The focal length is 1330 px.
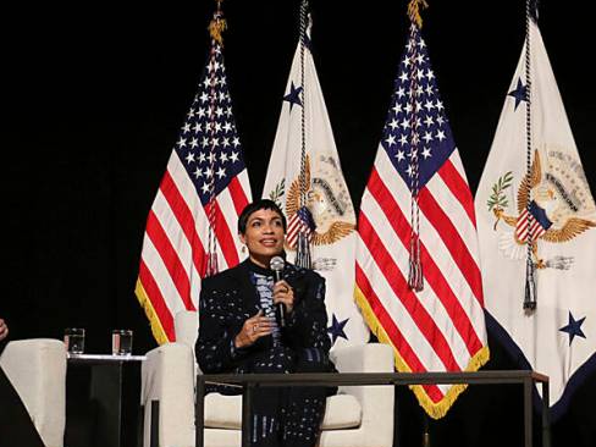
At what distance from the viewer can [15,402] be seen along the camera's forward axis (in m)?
3.85

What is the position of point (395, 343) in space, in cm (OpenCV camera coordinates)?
(38, 47, 517)

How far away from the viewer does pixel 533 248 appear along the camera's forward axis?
5.07 metres

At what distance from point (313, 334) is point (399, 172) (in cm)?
118

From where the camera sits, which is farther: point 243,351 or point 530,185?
point 530,185

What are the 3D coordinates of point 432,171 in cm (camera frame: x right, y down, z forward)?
(54, -21, 530)

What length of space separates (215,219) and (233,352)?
4.34 feet

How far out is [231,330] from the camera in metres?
4.27

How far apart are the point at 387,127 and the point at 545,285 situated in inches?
36.4

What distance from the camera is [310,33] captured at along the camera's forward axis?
575cm

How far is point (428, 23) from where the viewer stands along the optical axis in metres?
5.75

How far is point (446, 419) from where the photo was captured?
5537mm

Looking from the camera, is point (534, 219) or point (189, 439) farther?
point (534, 219)

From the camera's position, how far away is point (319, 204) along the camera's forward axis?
5.32 m

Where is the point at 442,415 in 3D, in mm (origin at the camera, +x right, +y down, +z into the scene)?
(549, 730, 5012)

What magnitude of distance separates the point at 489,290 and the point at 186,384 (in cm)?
145

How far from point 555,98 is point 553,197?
0.42 meters

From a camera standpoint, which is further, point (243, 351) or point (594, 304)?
point (594, 304)

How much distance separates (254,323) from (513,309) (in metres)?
1.50

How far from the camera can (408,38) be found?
17.9ft

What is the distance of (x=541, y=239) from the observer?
510 centimetres
